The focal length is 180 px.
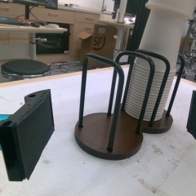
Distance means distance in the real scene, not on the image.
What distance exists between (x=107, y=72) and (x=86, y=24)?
7.890 ft

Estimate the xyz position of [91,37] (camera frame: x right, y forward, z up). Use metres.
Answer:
(-0.084, 2.503, 0.862)

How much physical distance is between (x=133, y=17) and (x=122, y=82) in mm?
2343

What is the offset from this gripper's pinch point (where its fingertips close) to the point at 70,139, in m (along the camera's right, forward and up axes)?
(-0.054, 0.150, -0.056)

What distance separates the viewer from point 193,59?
3.73 m

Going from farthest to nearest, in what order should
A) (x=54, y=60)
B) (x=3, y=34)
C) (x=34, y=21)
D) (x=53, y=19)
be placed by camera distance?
(x=54, y=60), (x=53, y=19), (x=3, y=34), (x=34, y=21)

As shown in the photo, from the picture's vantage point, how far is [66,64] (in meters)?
2.80

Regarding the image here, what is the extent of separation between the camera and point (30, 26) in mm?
1467

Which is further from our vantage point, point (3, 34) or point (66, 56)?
point (66, 56)

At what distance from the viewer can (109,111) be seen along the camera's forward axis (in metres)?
0.31

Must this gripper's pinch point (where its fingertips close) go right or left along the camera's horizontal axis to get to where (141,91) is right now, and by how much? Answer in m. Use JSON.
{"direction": "right", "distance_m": 0.059}

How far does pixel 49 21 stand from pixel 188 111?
2422 millimetres

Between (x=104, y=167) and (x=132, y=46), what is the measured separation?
1.41m

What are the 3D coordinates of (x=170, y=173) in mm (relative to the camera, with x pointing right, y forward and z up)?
(93, 224, -97)

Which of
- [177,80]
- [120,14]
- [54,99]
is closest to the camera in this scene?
[177,80]

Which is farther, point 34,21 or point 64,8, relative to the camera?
point 64,8

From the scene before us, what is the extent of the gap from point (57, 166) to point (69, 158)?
0.71 inches

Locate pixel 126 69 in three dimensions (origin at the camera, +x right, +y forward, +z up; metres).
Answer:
(0.116, 0.701, 0.112)

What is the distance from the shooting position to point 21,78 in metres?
1.08

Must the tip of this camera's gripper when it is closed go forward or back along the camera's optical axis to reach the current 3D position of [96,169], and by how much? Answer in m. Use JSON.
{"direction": "forward", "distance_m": 0.104}

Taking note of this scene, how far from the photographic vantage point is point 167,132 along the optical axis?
0.31 meters

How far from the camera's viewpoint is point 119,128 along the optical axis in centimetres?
28.4

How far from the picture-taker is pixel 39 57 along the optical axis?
101.03 inches

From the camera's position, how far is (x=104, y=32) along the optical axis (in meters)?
2.49

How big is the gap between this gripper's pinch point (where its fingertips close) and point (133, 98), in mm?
205

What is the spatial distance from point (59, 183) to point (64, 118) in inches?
5.24
